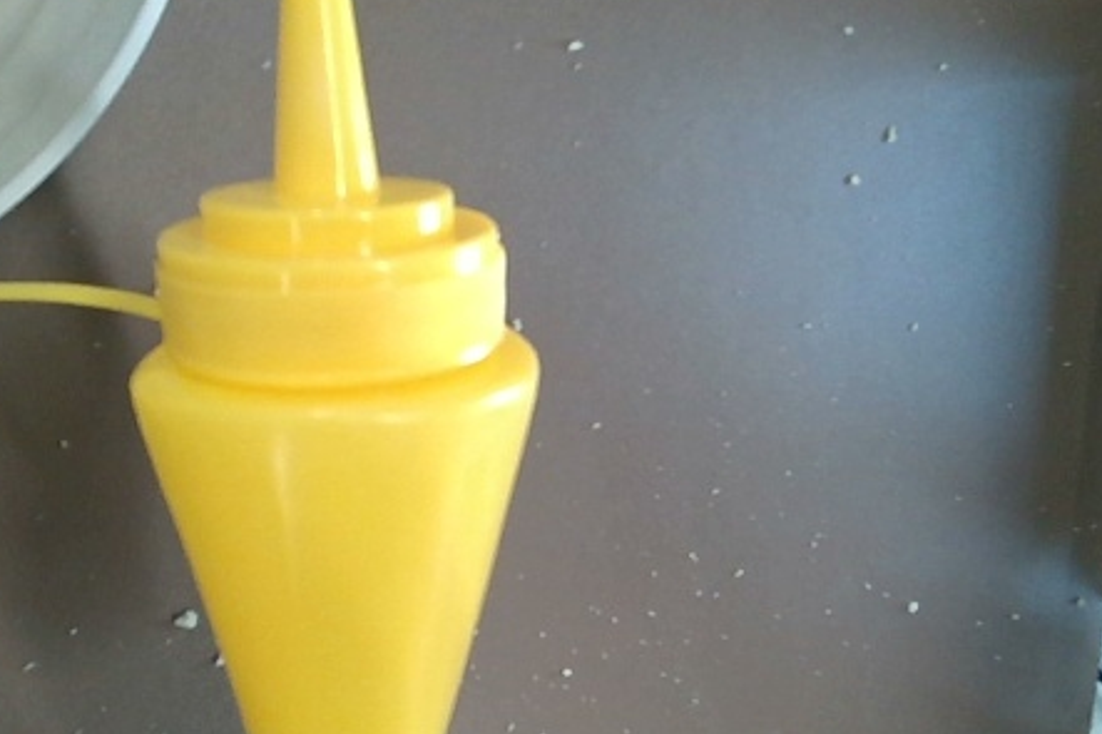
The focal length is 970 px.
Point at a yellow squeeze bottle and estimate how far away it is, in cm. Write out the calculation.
Position in the image: (332, 399)
Edge pixels: (178, 527), (526, 425)
Size in the image = sqrt((526 - 178)^2 + (527 - 425)^2) = 363 px
True size: about 4.0 cm
Depth = focal length * true size / size in the image = 970 * 4.0 / 363 = 10.7 cm
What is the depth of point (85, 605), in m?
0.212
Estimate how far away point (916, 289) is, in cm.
32.2
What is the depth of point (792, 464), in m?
0.316
